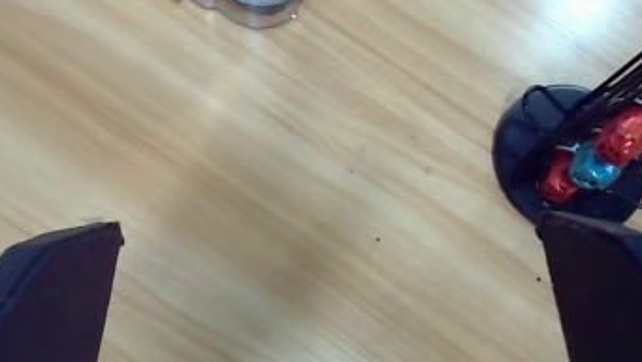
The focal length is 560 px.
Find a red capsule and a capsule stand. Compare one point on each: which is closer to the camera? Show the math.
Red capsule: at (637, 131), depth ≈ 29.1 cm
Capsule stand: at (528, 123), depth ≈ 38.5 cm
Compare the depths: 29.1 < 38.5
Closer to the camera: red capsule
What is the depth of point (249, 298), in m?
0.346
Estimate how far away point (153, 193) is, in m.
0.350
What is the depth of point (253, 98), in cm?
37.1
